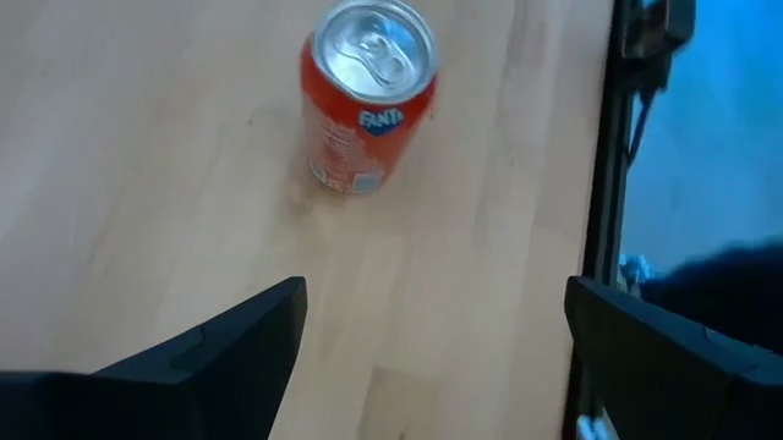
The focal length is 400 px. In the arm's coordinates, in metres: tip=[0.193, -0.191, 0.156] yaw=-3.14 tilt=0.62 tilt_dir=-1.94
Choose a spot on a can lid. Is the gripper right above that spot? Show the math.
Can lid: pixel (373, 42)
Going straight down, the gripper lands at: (349, 306)
Error right in the image ~ -0.009 m, ignoring height (the point only appears right of the landing spot because of the viewpoint)
Error up in the image ~ 0.110 m
Image right, in the arm's axes = (cos(yaw), sin(yaw)) = (cos(-3.14), sin(-3.14)) = (-1.000, -0.002)
Image up, in the arm's axes = (-sin(yaw), cos(yaw)) = (0.002, -1.000)
Move = error right * image right + error up * image up = -0.009 * (-1.000, -0.002) + 0.110 * (0.002, -1.000) = (0.009, -0.110) m
Goal = tip + move = (0.193, -0.191) + (0.009, -0.110) = (0.202, -0.301) m
Length of the move = sqrt(0.009**2 + (-0.110)**2) = 0.110 m
Lined up (within 0.02 m)? 0.110 >= 0.02, so no
